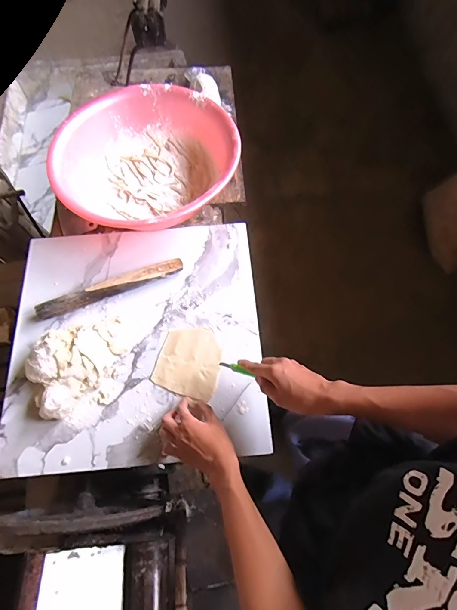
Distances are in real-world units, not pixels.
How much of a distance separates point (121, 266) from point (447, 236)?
1560mm

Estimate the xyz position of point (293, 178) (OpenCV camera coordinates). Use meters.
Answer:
(0.363, -0.702, 1.883)

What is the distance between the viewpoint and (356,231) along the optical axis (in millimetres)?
1923

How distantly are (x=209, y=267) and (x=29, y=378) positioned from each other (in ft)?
1.32

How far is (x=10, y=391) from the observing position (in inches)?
25.29

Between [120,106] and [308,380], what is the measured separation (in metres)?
0.78

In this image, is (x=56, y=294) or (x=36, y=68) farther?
(x=36, y=68)

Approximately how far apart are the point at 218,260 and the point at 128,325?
236 millimetres

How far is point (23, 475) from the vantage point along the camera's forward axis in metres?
0.58

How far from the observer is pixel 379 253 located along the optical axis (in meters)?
1.95

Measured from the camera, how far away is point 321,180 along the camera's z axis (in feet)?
6.07

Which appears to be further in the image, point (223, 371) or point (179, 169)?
point (179, 169)

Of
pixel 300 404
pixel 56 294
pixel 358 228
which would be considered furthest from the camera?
pixel 358 228

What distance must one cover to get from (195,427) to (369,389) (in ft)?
0.89

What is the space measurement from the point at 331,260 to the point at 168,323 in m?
1.59

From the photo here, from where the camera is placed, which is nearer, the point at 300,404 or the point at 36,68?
the point at 300,404

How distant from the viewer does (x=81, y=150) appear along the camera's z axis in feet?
2.62

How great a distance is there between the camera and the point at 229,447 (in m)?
0.52

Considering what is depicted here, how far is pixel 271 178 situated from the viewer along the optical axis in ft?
6.30

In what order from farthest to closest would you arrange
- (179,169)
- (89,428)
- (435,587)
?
(179,169), (89,428), (435,587)

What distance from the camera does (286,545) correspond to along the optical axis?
0.47m

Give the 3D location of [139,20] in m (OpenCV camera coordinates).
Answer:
(-0.187, -0.596, 0.713)

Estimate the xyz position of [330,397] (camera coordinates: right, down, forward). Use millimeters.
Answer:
(143, 128, 473)
